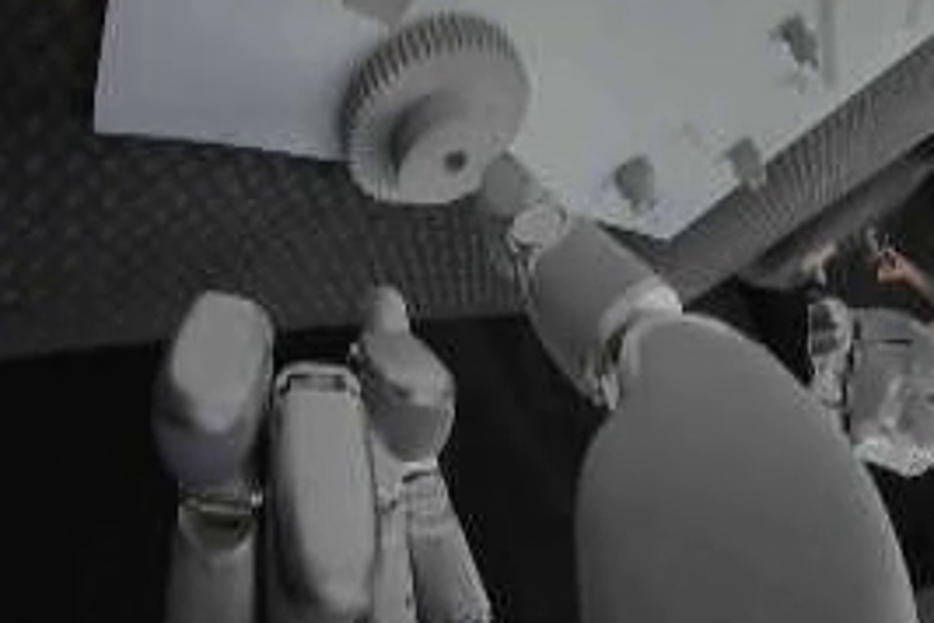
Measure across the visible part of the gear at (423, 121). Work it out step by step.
True size ≈ 6.0 cm
Opposite edges: (358, 187), (509, 36)
Size in pixels = √((509 − 358)² + (187 − 36)²) = 214 px
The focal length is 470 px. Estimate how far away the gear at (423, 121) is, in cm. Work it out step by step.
Depth = focal length × true size ÷ size in pixels = 470 × 6.0 ÷ 214 = 13.2 cm
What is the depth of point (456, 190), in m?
0.152
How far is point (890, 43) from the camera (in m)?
0.216
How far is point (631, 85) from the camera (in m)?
0.181
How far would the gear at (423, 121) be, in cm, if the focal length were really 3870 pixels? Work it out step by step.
Depth = focal length × true size ÷ size in pixels = 3870 × 6.0 ÷ 214 = 108.5 cm
